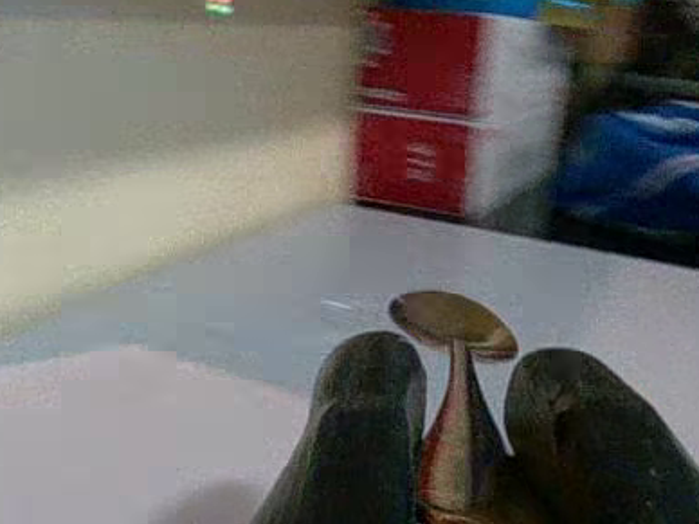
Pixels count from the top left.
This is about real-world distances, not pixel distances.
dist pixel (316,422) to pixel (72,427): 32.5 centimetres.
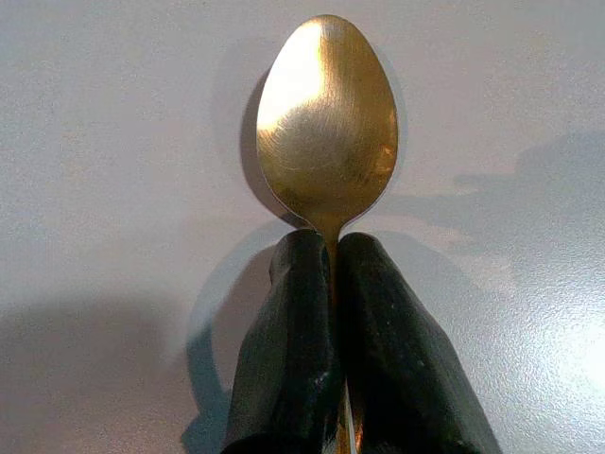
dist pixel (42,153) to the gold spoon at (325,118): 8.7 centimetres.
